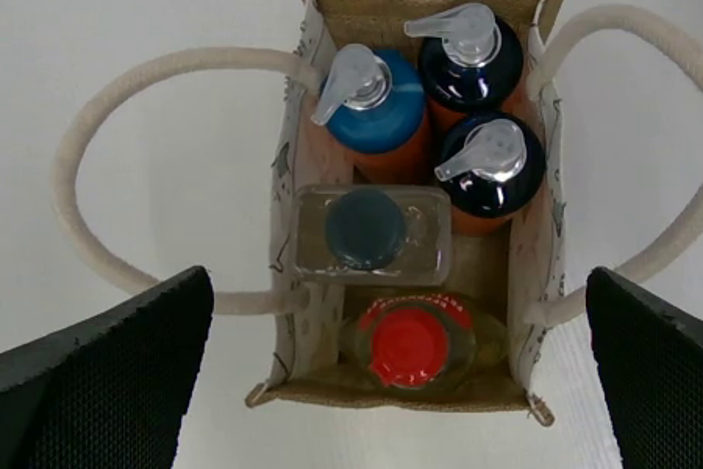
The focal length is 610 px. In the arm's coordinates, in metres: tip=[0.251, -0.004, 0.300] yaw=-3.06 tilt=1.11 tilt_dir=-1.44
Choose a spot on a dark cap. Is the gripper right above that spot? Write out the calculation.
Dark cap: at (369, 232)
Where the gripper would land: (420, 301)
Gap right in the picture ~ -0.023 m
Gap up in the picture ~ 0.030 m
Picture right, in the arm's axes = (cos(yaw), sin(yaw)) = (cos(-3.06), sin(-3.06)) = (-0.997, -0.082)
Picture up, in the arm's axes = (-sin(yaw), cos(yaw)) = (0.082, -0.997)
Move = gap right * picture right + gap up * picture up = -0.023 * (-0.997, -0.082) + 0.030 * (0.082, -0.997) = (0.025, -0.028) m
Target = tip + move = (0.251, -0.004) + (0.025, -0.028) = (0.276, -0.032) m
Length of the move = sqrt(0.025**2 + (-0.028)**2) = 0.038 m
Lined up (within 0.02 m)? 0.038 >= 0.02, so no
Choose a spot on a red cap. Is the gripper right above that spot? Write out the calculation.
Red cap: at (416, 344)
Where the gripper would land: (420, 301)
Gap right in the picture ~ -0.001 m
Gap up in the picture ~ -0.017 m
Picture right, in the arm's axes = (cos(yaw), sin(yaw)) = (cos(-3.06), sin(-3.06)) = (-0.997, -0.082)
Picture up, in the arm's axes = (-sin(yaw), cos(yaw)) = (0.082, -0.997)
Move = gap right * picture right + gap up * picture up = -0.001 * (-0.997, -0.082) + (-0.017) * (0.082, -0.997) = (0.000, 0.017) m
Target = tip + move = (0.251, -0.004) + (0.000, 0.017) = (0.251, 0.013) m
Length of the move = sqrt(0.000**2 + 0.017**2) = 0.017 m
Lined up (within 0.02 m)? 0.017 < 0.02, so yes
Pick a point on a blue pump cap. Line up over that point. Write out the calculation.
Blue pump cap: at (375, 119)
Where the gripper would land: (420, 301)
Gap right in the picture ~ -0.026 m
Gap up in the picture ~ 0.092 m
Picture right, in the arm's axes = (cos(yaw), sin(yaw)) = (cos(-3.06), sin(-3.06)) = (-0.997, -0.082)
Picture up, in the arm's axes = (-sin(yaw), cos(yaw)) = (0.082, -0.997)
Move = gap right * picture right + gap up * picture up = -0.026 * (-0.997, -0.082) + 0.092 * (0.082, -0.997) = (0.033, -0.090) m
Target = tip + move = (0.251, -0.004) + (0.033, -0.090) = (0.284, -0.094) m
Length of the move = sqrt(0.033**2 + (-0.090)**2) = 0.096 m
Lined up before moving (within 0.02 m)? 0.096 >= 0.02, so no
